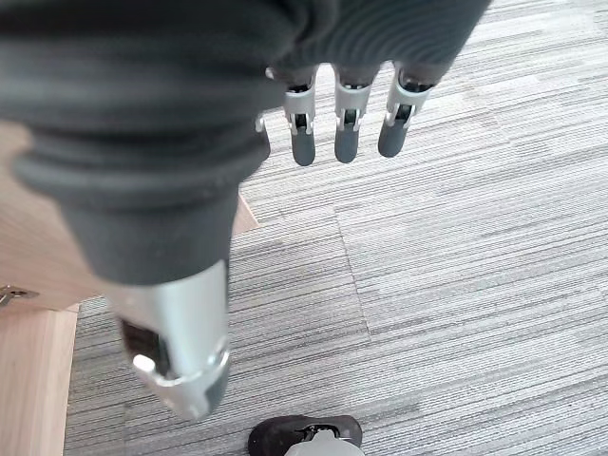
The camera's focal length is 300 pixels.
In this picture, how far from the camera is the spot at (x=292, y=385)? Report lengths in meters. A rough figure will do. 0.49 m
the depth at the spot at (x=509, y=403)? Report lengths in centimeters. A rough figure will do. 46 cm
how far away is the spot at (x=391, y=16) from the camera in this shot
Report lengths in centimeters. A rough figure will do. 7 cm
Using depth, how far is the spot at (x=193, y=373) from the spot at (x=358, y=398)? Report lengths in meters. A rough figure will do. 0.47 m
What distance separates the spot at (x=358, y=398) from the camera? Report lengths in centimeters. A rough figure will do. 48 cm
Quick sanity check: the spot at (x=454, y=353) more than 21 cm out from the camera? yes
